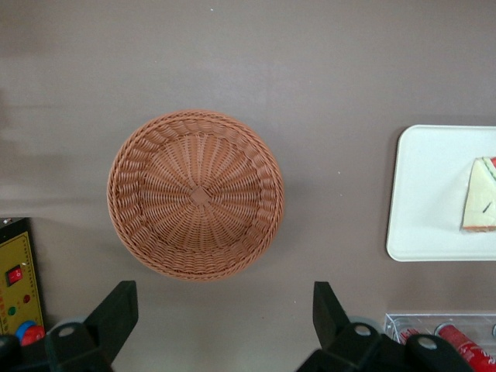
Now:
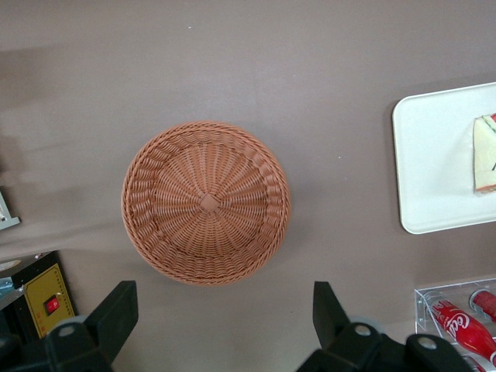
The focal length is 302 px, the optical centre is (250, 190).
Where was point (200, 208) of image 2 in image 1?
[189, 199]
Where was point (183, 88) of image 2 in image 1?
[193, 72]
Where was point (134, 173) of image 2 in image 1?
[127, 152]
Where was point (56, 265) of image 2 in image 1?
[25, 233]
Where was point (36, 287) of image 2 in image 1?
[0, 255]
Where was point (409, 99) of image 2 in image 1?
[418, 127]
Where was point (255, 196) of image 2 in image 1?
[248, 197]
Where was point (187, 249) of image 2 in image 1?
[168, 238]
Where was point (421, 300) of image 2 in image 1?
[390, 325]
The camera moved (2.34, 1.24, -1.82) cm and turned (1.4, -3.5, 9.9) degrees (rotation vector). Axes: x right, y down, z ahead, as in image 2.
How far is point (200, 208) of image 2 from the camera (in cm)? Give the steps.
Same point in image 1: (189, 199)
Lens distortion: small
With the camera's turn undone = (189, 199) rotated by (-1.4, 3.5, -9.9) degrees = (211, 215)
Parallax in x = 211 − 200 = 11 px
Pixels from centre = 211 − 250 = -39 px
Depth = (focal length × move right − pixels from centre × move ahead) ÷ parallax = (302 × 2.34 − (-39) × (-1.82)) ÷ 11 = (706.68 − 70.98) ÷ 11 = 635.7 ÷ 11 = 57.8 cm
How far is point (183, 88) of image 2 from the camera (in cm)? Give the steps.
Same point in image 1: (193, 72)
Lens distortion: small
With the camera's turn undone = (193, 72) rotated by (-1.4, 3.5, -9.9) degrees = (194, 91)
Parallax in x = 194 − 183 = 11 px
Pixels from centre = 194 − 250 = -56 px
Depth = (focal length × move right − pixels from centre × move ahead) ÷ parallax = (302 × 2.34 − (-56) × (-1.82)) ÷ 11 = (706.68 − 101.92) ÷ 11 = 604.76 ÷ 11 = 55.0 cm
